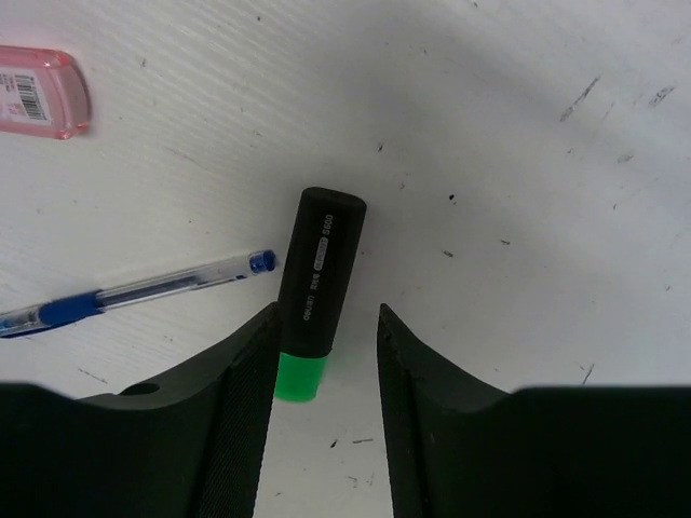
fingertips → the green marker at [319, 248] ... 2.5cm
